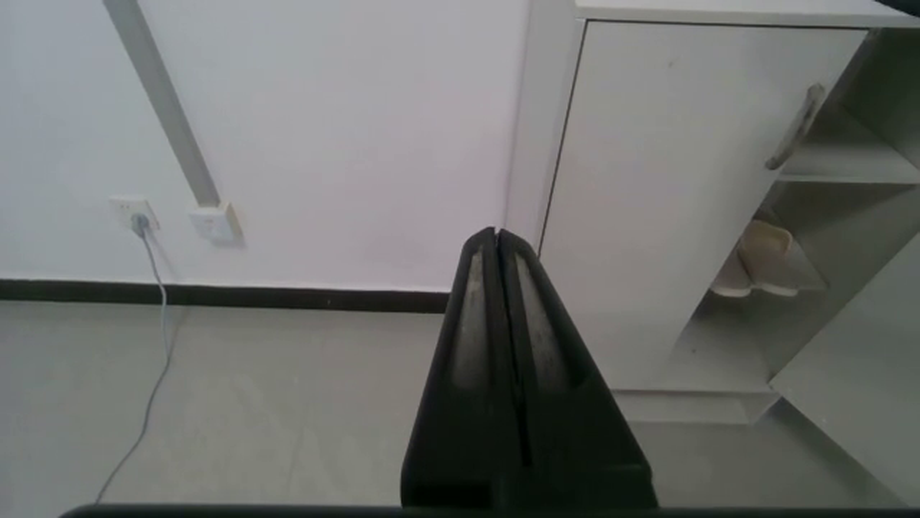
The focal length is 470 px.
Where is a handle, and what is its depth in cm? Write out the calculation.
Position in the image: (795, 127)
Endpoints: (774, 168), (821, 86)
Apparent span = sqrt((821 - 774)^2 + (168 - 86)^2) = 95 px
Physical span: about 8.8 cm
Distance from the camera = focal length * physical span / apparent span = 470 * 8.8 / 95 = 43.5 cm
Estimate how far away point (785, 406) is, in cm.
101.0
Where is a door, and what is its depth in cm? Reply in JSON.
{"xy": [674, 187], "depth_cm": 52.4}
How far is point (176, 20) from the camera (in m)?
0.683
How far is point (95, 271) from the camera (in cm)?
107.3
